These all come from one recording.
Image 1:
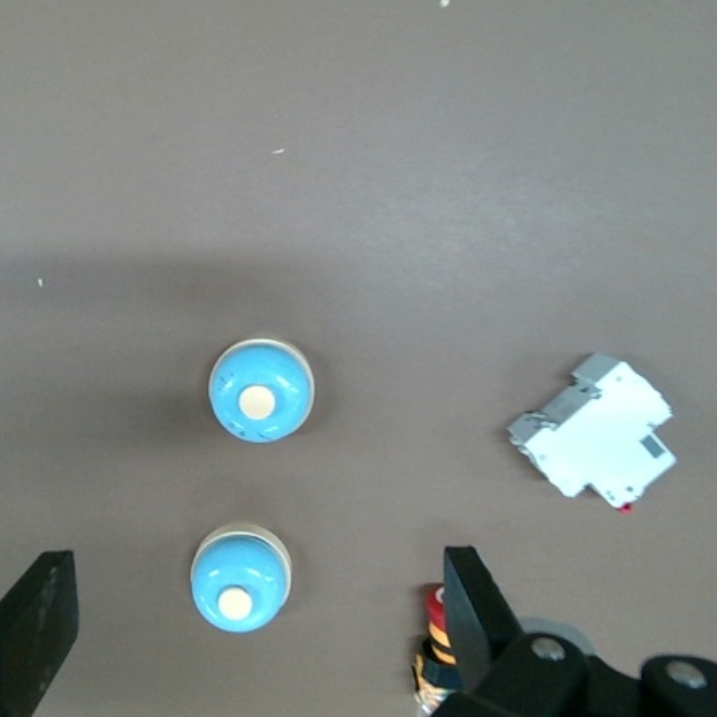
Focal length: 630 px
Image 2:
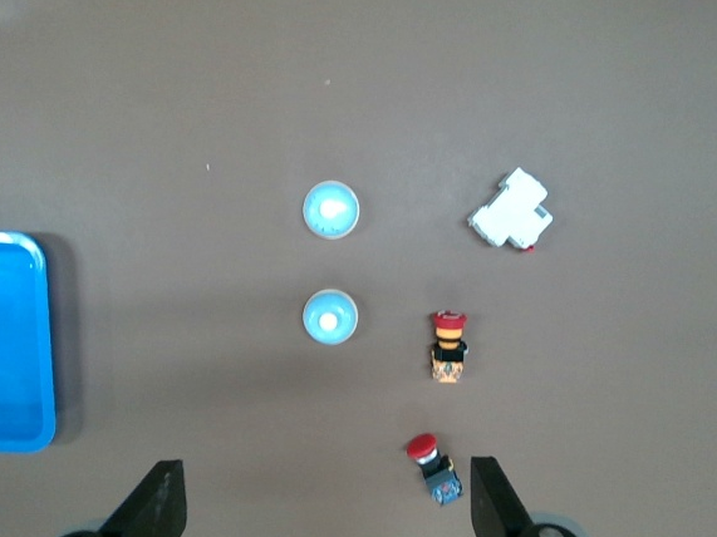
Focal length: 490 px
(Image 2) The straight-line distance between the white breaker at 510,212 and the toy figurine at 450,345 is 6.3 inches.
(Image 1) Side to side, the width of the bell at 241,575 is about 2.4 inches.
